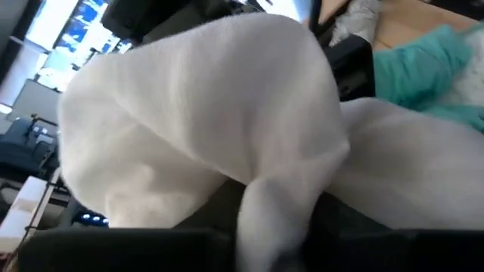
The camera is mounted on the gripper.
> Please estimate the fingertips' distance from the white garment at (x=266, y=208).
~4.2 centimetres
